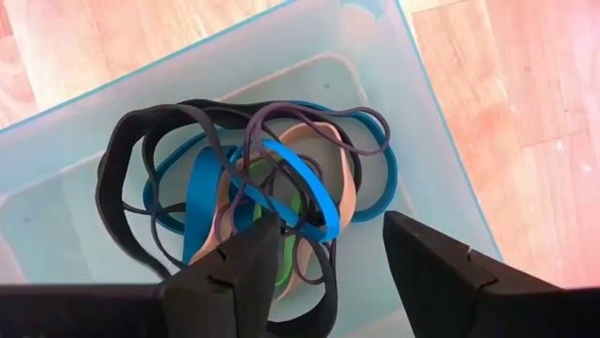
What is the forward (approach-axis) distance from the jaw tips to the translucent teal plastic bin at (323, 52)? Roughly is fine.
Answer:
About 10 centimeters along the axis.
